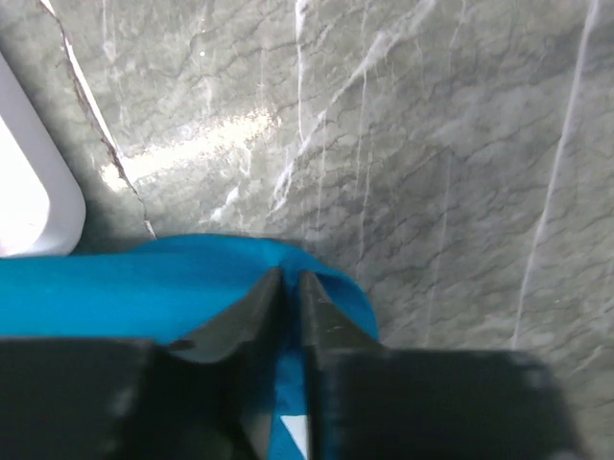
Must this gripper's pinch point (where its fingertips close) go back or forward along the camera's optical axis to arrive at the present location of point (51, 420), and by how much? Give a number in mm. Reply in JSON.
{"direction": "back", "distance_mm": 112}

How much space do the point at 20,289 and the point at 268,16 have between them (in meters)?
0.14

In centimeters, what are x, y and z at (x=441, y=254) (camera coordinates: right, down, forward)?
(5.9, 1.0, 16.3)

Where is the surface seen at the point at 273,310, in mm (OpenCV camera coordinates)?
(-10, 25, 118)

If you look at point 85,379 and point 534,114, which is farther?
point 534,114

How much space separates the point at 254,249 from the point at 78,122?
0.304ft

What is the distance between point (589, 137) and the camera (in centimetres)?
14.7

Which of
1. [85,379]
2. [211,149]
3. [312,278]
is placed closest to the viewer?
[85,379]

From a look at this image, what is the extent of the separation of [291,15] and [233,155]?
5.8cm

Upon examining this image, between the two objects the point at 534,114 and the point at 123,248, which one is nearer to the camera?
the point at 534,114

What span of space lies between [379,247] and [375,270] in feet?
0.04

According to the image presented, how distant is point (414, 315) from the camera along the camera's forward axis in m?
0.17

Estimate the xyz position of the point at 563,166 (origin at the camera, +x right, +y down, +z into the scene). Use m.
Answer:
(0.104, -0.027, 0.150)

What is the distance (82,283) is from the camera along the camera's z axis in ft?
0.45

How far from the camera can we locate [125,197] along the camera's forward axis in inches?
6.52

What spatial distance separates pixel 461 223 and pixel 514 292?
41 mm

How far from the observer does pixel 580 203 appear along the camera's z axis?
15.3 cm

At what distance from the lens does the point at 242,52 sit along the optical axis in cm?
14.7

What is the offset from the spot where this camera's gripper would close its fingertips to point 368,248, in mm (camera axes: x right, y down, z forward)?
(34, -11, 15)

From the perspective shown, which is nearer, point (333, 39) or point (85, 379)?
point (85, 379)

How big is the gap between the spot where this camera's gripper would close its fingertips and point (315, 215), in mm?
30

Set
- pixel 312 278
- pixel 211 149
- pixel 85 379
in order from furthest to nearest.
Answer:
1. pixel 211 149
2. pixel 312 278
3. pixel 85 379

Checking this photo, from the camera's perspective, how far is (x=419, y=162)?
153 mm

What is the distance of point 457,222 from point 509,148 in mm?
36

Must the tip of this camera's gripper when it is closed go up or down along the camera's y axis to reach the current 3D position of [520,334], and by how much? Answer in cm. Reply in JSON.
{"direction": "down", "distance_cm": 2.9}

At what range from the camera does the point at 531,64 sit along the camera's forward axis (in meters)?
0.14

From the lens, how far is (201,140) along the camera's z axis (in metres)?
0.16
